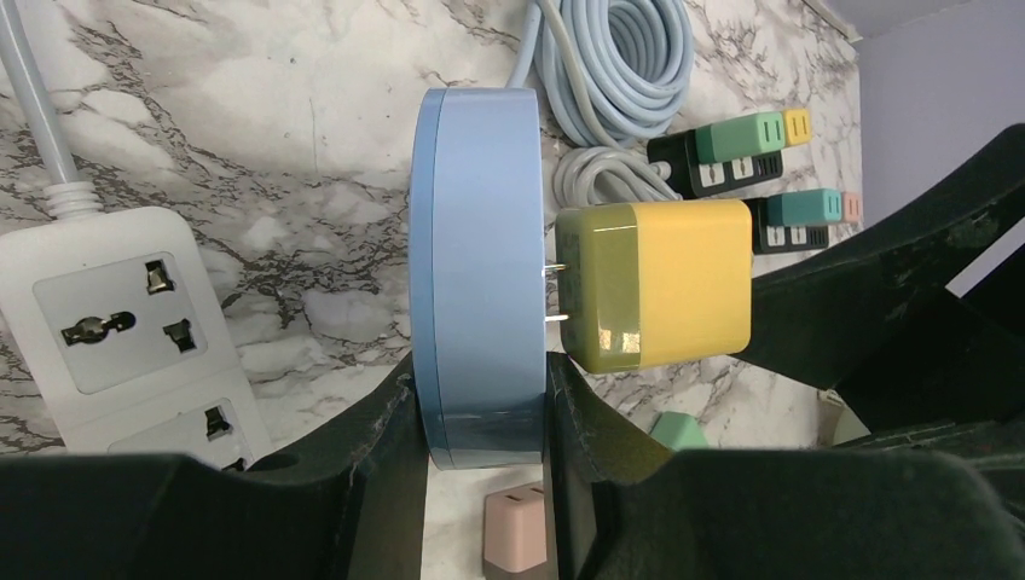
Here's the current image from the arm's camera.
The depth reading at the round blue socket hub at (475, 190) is 11 centimeters.
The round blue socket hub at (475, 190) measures 3 centimeters across.
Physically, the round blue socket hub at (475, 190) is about 9 centimeters in length.
